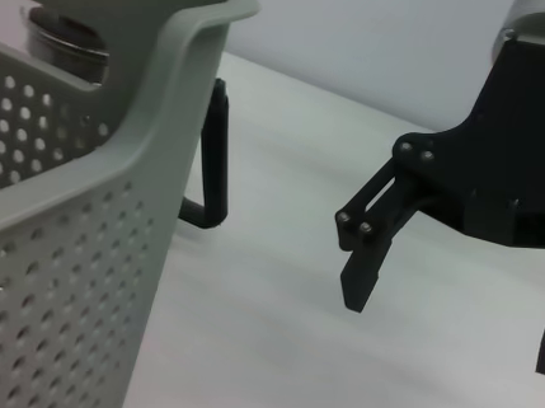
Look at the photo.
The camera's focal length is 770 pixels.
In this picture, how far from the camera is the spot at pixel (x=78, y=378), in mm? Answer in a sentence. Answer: Seen from the camera, the spot at pixel (x=78, y=378) lies at a depth of 254 mm.
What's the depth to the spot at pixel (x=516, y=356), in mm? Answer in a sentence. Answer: The camera is separated from the spot at pixel (x=516, y=356) by 469 mm.
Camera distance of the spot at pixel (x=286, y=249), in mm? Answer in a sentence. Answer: The estimated depth of the spot at pixel (x=286, y=249) from the camera is 512 mm.
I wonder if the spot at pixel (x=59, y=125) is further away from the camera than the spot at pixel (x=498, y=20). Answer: No.
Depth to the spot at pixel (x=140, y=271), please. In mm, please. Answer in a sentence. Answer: The scene depth at the spot at pixel (x=140, y=271) is 269 mm.
